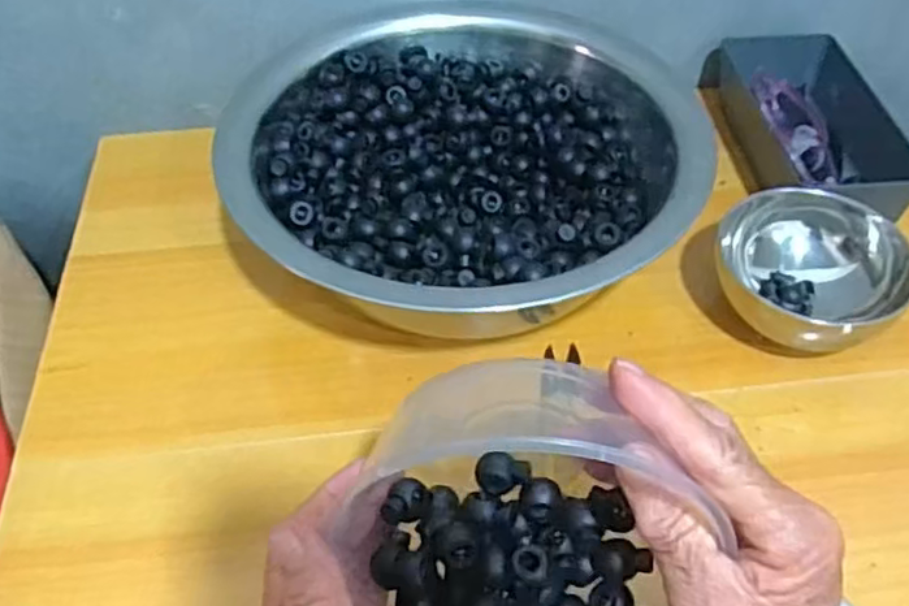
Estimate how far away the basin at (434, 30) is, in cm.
54.3
